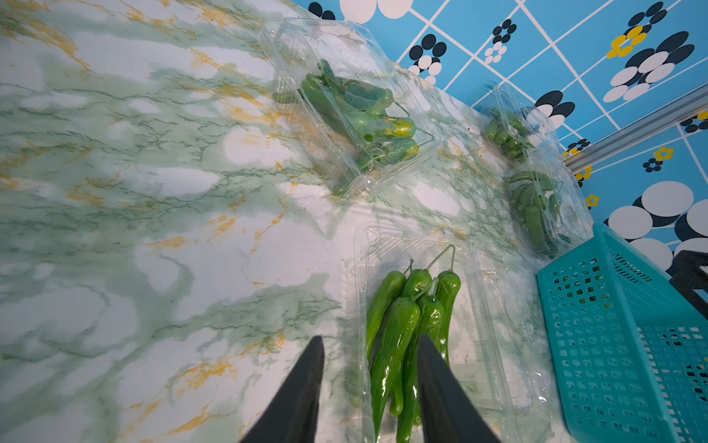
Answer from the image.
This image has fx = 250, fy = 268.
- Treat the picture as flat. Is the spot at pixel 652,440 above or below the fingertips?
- below
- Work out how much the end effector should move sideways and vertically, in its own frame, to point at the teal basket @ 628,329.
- 11 inches right / 6 inches down
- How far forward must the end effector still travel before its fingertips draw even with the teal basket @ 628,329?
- around 5 inches
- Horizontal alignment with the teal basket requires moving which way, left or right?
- right
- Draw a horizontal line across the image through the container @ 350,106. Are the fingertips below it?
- yes
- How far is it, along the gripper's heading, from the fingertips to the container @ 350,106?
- around 8 inches
